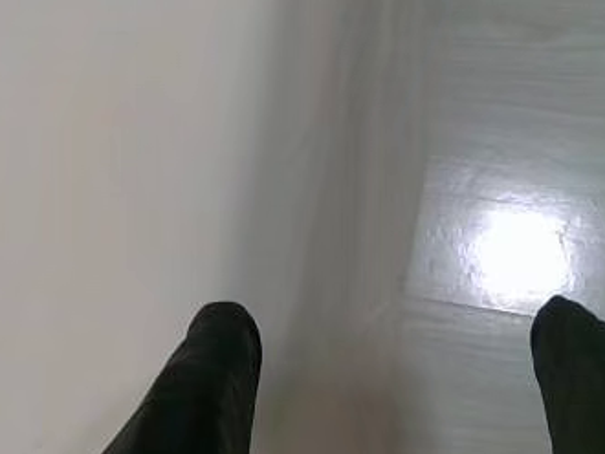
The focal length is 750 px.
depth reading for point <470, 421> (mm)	649
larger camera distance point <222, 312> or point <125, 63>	point <125, 63>
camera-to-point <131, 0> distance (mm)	284
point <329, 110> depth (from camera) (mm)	334
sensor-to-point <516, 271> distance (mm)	661
